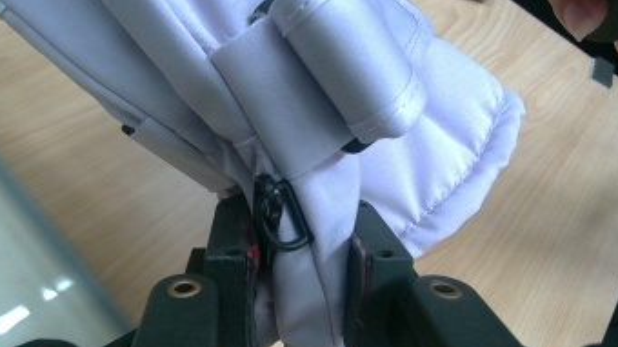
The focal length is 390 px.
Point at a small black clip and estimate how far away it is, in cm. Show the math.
Position in the image: (275, 195)
Edges: (274, 180), (287, 251)
Size in the image = √((287 − 274)² + (251 − 180)²) = 72 px
Real size ≈ 1.6 cm
Depth = focal length × real size / size in the image = 390 × 1.6 / 72 = 8.7 cm
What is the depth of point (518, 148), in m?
0.33
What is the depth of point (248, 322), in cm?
8.2
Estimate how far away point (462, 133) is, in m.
0.13
